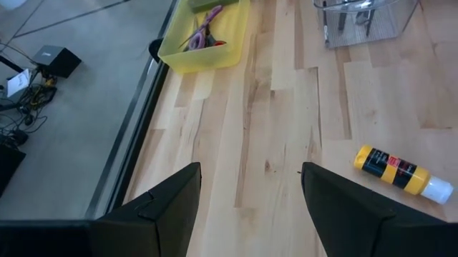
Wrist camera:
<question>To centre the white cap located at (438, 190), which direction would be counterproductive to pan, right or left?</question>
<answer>Left</answer>
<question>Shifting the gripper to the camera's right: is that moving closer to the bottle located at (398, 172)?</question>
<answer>Yes</answer>
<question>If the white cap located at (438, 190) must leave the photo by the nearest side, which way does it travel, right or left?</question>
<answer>Right</answer>
